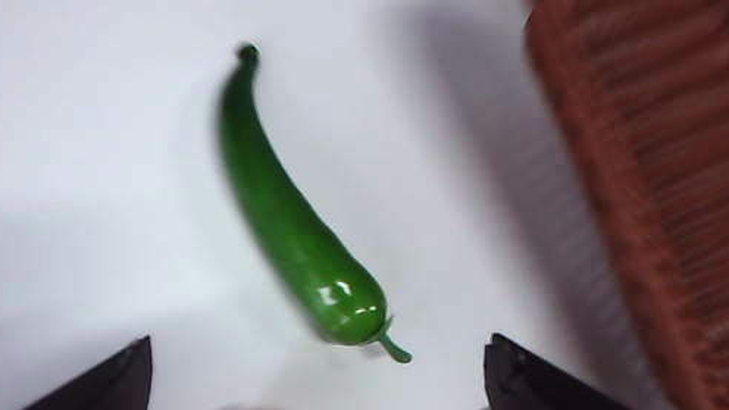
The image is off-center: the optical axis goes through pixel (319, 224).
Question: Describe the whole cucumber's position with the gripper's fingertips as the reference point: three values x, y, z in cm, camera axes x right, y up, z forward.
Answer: (-1.0, 2.6, 16.0)

